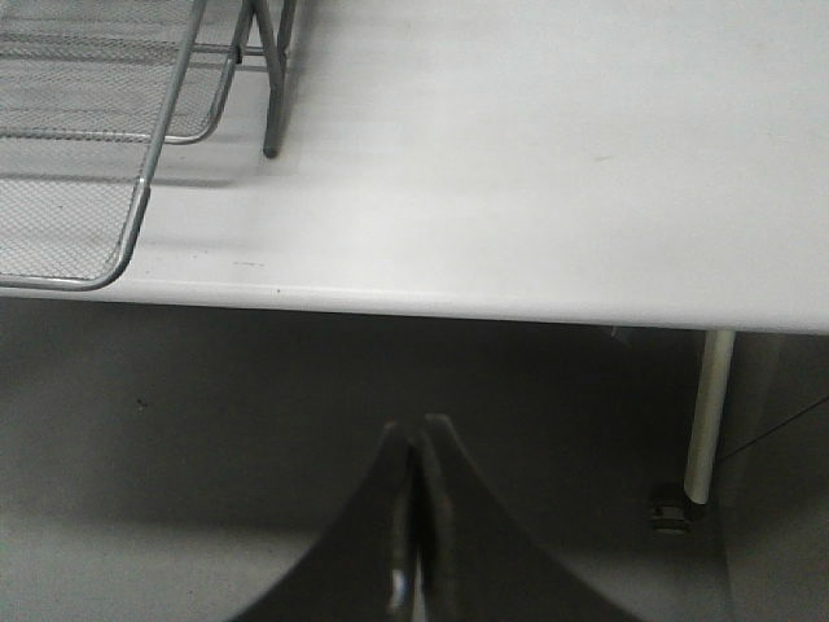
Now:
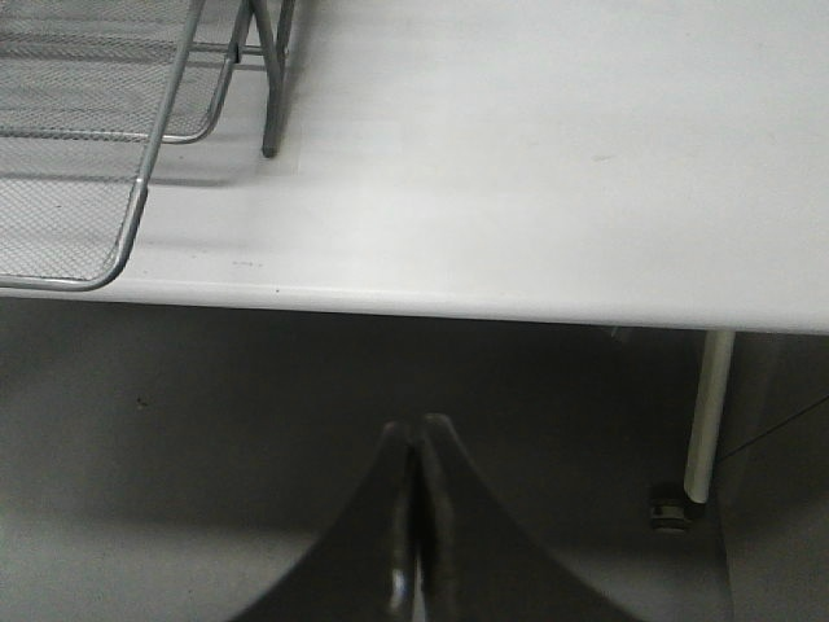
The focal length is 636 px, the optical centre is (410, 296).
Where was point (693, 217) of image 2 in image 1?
[693, 217]
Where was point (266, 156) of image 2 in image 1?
[267, 156]
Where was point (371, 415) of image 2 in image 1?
[371, 416]
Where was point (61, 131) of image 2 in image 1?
[63, 132]
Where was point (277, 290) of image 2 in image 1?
[279, 290]
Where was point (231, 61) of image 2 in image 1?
[232, 62]
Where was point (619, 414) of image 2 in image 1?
[619, 415]
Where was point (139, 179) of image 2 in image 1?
[141, 179]
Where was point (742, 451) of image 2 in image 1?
[742, 452]
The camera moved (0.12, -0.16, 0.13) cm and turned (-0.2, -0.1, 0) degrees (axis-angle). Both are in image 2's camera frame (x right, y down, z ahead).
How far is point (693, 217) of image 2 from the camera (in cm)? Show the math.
In image 1: (693, 217)
Lens distortion: small
With the camera's turn undone = (693, 217) rotated by (0.2, 0.1, 0) degrees = (694, 215)
Disparity in y = 215 - 217 = -2 px, too small to triangulate
Depth ≈ 44.3 cm
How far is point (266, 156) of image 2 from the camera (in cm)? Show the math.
In image 1: (267, 156)
Lens distortion: small
With the camera's turn undone = (267, 156) rotated by (0.2, 0.1, 0) degrees = (268, 154)
Disparity in x = 268 - 266 = 2 px, too small to triangulate
Depth ≈ 47.2 cm
